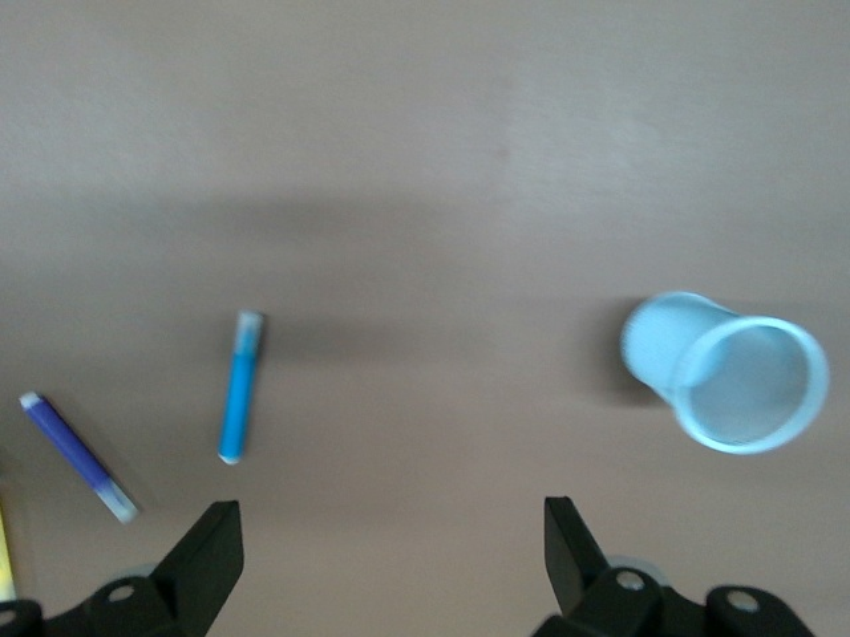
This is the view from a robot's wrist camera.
My fingers vs the blue cup at (727, 372): how far apart, left to right, in m?
Right: 0.239 m.

Along the approach vector, what's the offset from the TCP to the blue cup at (727, 372), in m?
0.221 m.

